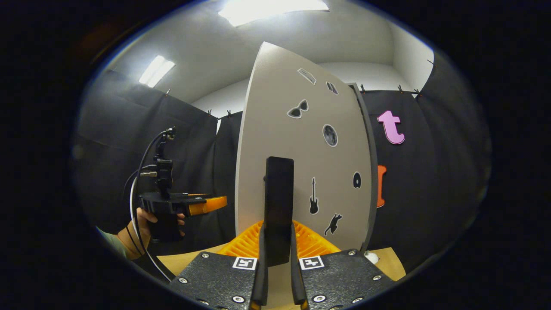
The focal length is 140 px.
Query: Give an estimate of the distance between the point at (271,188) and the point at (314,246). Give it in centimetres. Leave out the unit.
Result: 7.6
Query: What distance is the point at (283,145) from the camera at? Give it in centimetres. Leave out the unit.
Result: 18.7
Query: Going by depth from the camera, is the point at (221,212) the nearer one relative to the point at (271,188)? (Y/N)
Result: N
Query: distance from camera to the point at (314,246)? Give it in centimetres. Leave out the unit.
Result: 8.5
